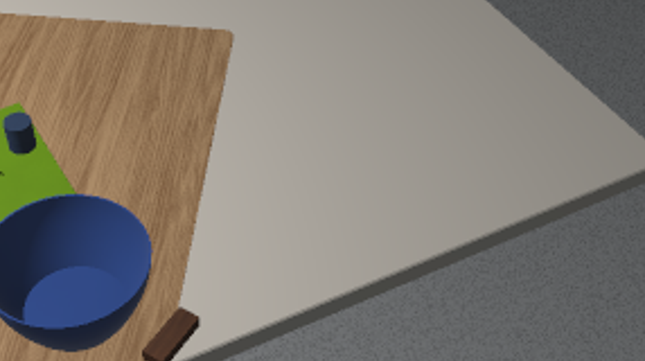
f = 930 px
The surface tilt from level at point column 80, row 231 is 69 degrees.
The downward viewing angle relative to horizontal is 45 degrees.
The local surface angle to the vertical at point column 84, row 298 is 90 degrees.
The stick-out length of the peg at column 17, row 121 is 34 millimetres.
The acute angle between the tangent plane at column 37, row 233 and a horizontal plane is 71 degrees.
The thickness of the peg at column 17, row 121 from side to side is 29 millimetres.
